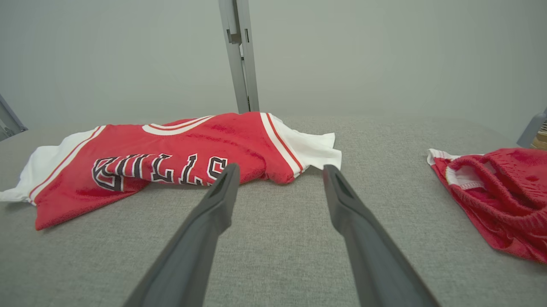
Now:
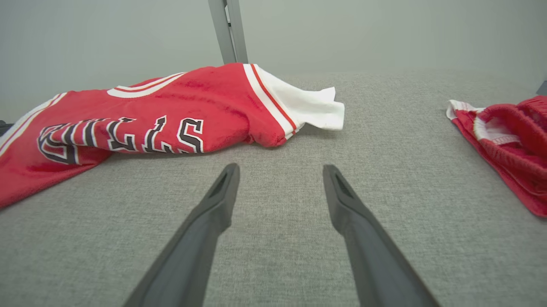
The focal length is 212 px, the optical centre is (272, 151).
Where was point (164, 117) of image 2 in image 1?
[195, 155]
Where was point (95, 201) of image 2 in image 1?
[138, 224]
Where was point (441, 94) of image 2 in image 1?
[424, 141]
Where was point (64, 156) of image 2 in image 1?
[112, 184]
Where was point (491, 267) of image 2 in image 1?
[454, 288]
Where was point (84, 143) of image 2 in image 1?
[132, 175]
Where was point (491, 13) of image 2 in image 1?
[476, 65]
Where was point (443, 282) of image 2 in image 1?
hidden
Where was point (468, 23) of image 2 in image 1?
[454, 73]
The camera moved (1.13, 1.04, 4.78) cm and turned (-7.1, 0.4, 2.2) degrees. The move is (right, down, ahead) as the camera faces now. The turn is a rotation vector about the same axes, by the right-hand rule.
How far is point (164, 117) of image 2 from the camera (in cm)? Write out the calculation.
In image 1: (195, 155)
Lens distortion: small
Without the rotation = (195, 155) rotated by (7.1, -0.4, -2.2) degrees = (193, 132)
Disparity in x = 193 - 164 = 29 px
Pixels from centre = 193 - 272 = -79 px
Depth = (focal length · move right - pixels from centre · move ahead) / disparity = (212 · 1.13 - (-79) · 4.78) / 29 = (239.56 - (-377.62)) / 29 = 617.18 / 29 = 21.3 cm
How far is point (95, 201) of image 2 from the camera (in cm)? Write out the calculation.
In image 1: (138, 224)
Lens distortion: small
Without the rotation = (138, 224) rotated by (7.1, -0.4, -2.2) degrees = (143, 201)
Disparity in x = 143 - 95 = 48 px
Pixels from centre = 143 - 272 = -129 px
Depth = (focal length · move right - pixels from centre · move ahead) / disparity = (212 · 1.13 - (-129) · 4.78) / 48 = (239.56 - (-616.62)) / 48 = 856.18 / 48 = 17.8 cm
